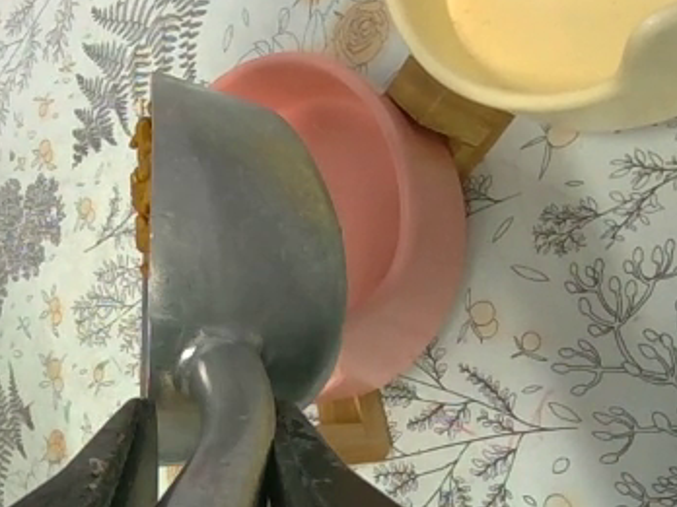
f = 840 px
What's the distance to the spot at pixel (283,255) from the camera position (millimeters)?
155
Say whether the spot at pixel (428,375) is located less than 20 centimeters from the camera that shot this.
no
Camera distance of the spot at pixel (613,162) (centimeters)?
28.4
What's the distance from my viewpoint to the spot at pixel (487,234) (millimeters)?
307
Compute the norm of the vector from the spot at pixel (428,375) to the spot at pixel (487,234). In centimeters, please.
5.5
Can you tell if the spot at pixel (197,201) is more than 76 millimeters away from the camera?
yes
